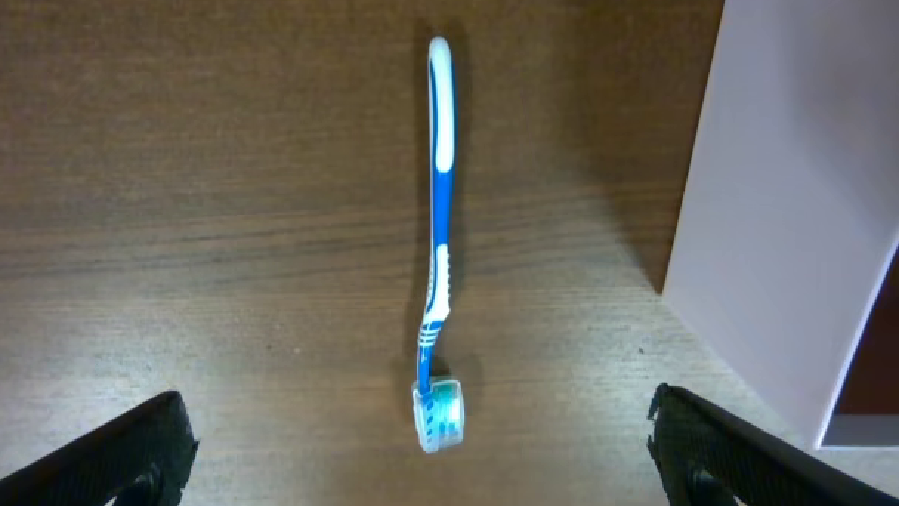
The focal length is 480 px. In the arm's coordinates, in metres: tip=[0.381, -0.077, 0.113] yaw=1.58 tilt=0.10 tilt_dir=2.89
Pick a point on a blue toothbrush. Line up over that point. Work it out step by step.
Blue toothbrush: at (436, 391)
Going straight down, the gripper lands at: (418, 224)
Error right in the picture ≈ 0.009 m
Error up in the picture ≈ -0.083 m
Picture right, in the arm's axes = (cos(yaw), sin(yaw)) = (cos(1.58), sin(1.58)) = (-0.009, 1.000)
Picture up, in the arm's axes = (-sin(yaw), cos(yaw)) = (-1.000, -0.009)
Move = error right × picture right + error up × picture up = 0.009 × (-0.009, 1.000) + (-0.083) × (-1.000, -0.009) = (0.083, 0.010) m
Target = tip + move = (0.381, -0.077) + (0.083, 0.010) = (0.464, -0.067) m
Length of the move = √(0.083² + 0.010²) = 0.084 m
Already lined up (within 0.02 m)? 0.084 ≥ 0.02, so no
